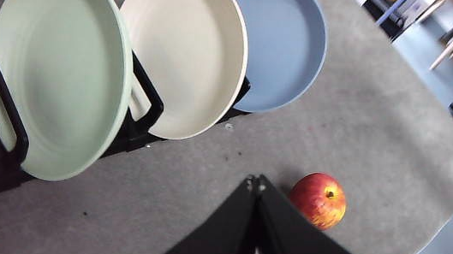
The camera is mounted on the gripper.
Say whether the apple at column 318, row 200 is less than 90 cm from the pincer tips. Yep.
